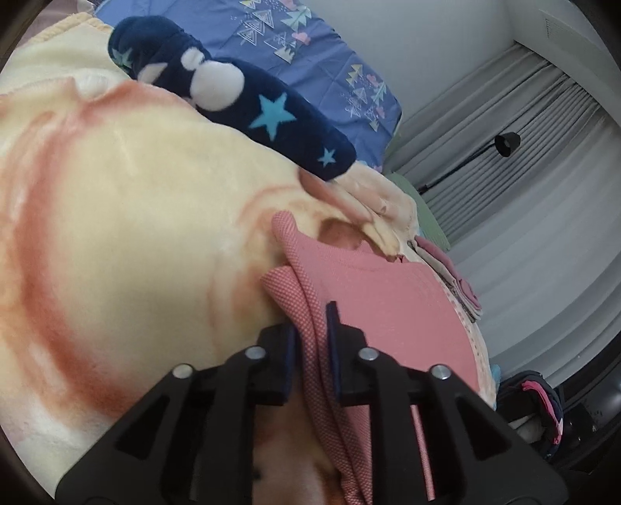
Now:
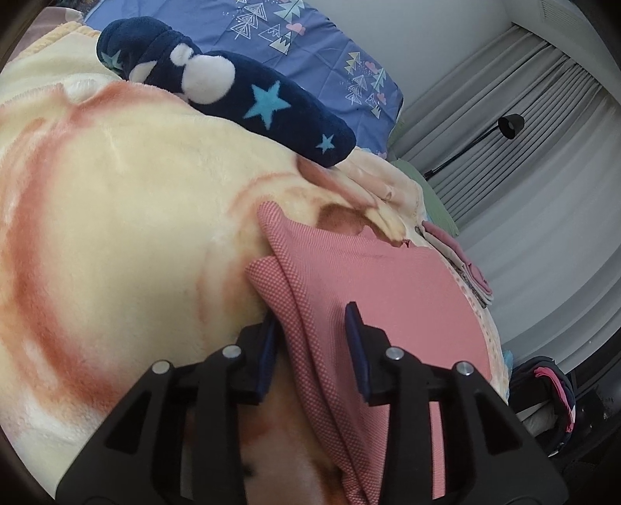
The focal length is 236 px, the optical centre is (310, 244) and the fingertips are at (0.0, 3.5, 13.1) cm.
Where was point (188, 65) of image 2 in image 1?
[198, 70]
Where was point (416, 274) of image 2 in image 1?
[408, 288]
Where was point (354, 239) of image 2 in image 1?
[353, 253]
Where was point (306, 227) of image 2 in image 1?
[311, 239]
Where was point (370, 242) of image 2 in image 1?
[367, 256]
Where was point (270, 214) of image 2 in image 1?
[287, 224]
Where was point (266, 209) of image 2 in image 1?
[282, 219]
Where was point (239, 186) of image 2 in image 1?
[246, 196]
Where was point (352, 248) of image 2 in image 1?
[351, 261]
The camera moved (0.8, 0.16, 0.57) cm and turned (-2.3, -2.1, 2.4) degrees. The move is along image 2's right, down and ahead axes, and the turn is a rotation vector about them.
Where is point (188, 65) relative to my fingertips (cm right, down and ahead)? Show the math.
In image 1: (198, 70)
Lens distortion: too large to triangulate
Depth ≈ 16.9 cm
Right of the camera ≈ -12.9 cm
Down from the camera ≈ -18.9 cm
Offset = (right, down, depth) - fingertips = (-12.9, -18.9, 16.9) - (0.0, 3.5, 13.1) = (-12.9, -22.4, 3.8) cm
Between the fingers? no
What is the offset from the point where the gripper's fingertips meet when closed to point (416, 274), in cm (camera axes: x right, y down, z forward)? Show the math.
In image 1: (408, 288)
Lens distortion: small
Corrected for the turn = (408, 288) rotated by (2.3, 2.1, -2.4) degrees = (419, 275)
Shift in x = 419 - 416 = 3 px, too small to triangulate
Depth ≈ 25.0 cm
Right of the camera ≈ 12.1 cm
Down from the camera ≈ 3.4 cm
Offset = (right, down, depth) - fingertips = (12.1, 3.4, 25.0) - (0.0, 3.5, 13.1) = (12.1, -0.1, 11.9) cm
Between the fingers? no
